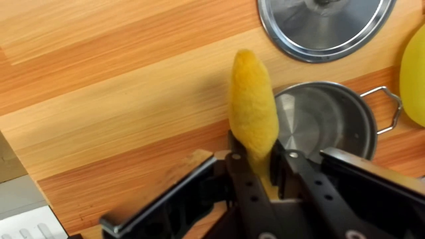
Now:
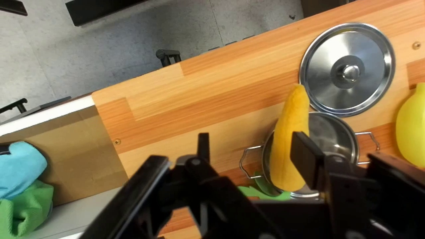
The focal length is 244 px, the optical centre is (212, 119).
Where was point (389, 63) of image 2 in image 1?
out of view
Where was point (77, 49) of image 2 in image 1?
hidden
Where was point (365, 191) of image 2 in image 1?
on the gripper
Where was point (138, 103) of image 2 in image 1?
[10, 36]
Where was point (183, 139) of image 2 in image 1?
[91, 93]
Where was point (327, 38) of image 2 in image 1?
out of view
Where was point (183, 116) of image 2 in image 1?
[86, 56]
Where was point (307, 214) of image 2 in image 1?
on the gripper
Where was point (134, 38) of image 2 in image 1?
out of view
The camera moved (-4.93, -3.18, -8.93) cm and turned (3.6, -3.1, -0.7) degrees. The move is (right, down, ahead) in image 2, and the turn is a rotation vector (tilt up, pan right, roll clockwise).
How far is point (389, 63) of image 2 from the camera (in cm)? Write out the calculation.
Match in image 1: out of view, so can't triangulate
Depth ≈ 25.6 cm
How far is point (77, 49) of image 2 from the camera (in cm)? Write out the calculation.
Match in image 1: hidden, so can't triangulate
Depth ≈ 81.1 cm
